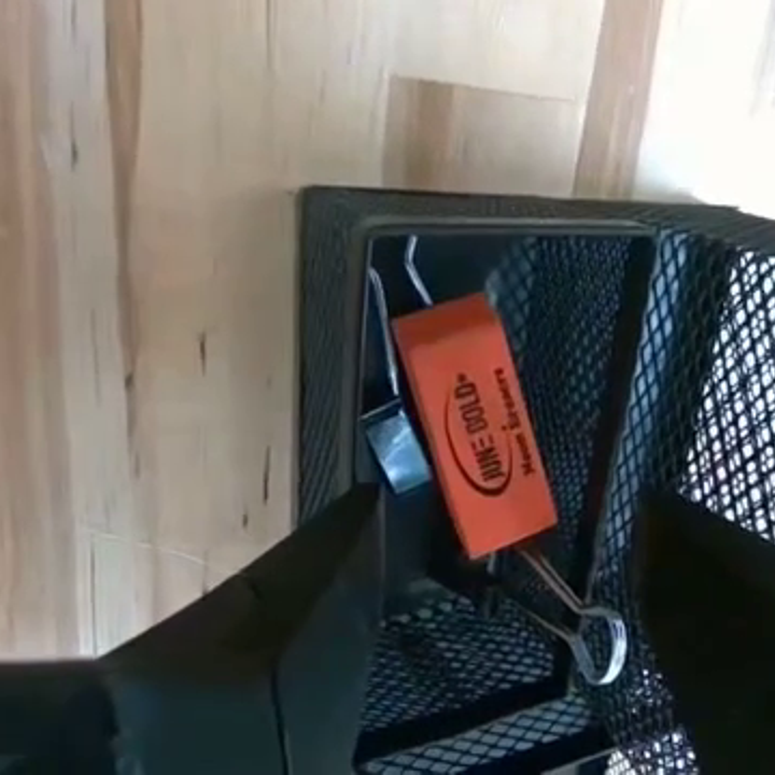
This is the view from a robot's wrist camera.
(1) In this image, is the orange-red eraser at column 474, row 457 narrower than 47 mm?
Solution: yes
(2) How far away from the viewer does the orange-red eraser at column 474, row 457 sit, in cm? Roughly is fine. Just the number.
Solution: 14
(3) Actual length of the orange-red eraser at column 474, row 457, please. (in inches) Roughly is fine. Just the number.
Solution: 2
